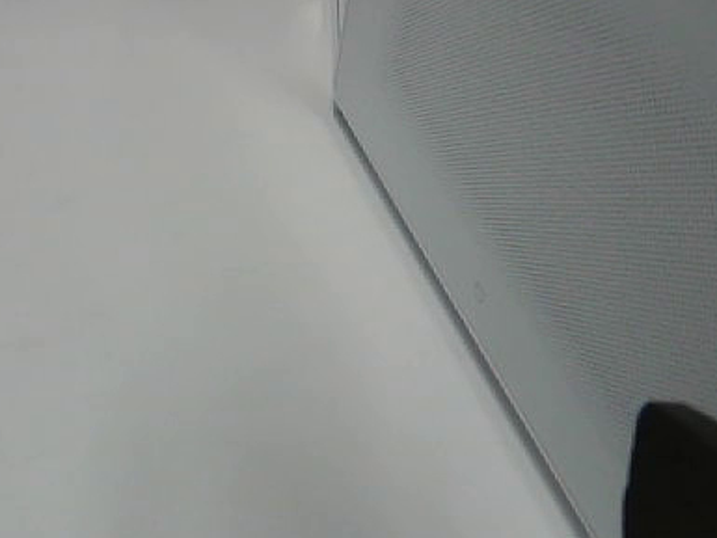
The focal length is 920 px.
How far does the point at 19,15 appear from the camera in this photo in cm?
56.4

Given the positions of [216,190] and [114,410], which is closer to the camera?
[114,410]

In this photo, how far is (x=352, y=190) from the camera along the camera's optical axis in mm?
499

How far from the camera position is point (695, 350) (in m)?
0.30

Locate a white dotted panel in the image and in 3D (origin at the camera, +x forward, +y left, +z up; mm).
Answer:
[606, 166], at (318, -82, 35)

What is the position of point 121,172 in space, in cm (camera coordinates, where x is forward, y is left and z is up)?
(48.7, 12.8, 5.2)

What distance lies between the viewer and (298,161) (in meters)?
0.51

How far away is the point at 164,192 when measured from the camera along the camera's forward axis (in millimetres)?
481

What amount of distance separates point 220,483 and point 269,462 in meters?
0.02

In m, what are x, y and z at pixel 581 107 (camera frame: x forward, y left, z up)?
(0.322, -0.076, 0.055)

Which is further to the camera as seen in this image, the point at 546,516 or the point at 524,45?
the point at 546,516

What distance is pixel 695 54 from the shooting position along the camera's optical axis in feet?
0.88

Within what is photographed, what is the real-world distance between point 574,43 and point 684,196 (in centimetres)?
6.7

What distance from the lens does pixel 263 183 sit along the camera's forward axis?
495 millimetres

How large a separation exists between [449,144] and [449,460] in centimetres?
13.9

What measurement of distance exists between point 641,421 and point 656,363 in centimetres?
20.5

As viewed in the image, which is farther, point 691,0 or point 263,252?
point 263,252

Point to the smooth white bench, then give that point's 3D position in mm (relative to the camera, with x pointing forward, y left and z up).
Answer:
[81, 257], at (447, 138, 5)

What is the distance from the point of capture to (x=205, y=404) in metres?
0.40
